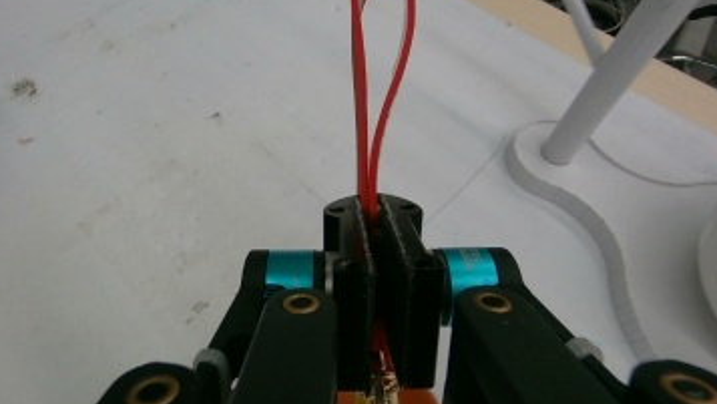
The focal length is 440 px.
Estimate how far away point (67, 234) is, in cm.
27.2
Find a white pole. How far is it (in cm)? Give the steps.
Position in the image: (609, 75)
Edges: (609, 50), (637, 73)
Size in the image = sqrt((637 - 609)^2 + (73 - 50)^2) = 36 px
Actual size: about 1.8 cm
Depth = focal length * actual size / size in the image = 440 * 1.8 / 36 = 22.0 cm
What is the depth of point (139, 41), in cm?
36.4
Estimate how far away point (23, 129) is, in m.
0.316
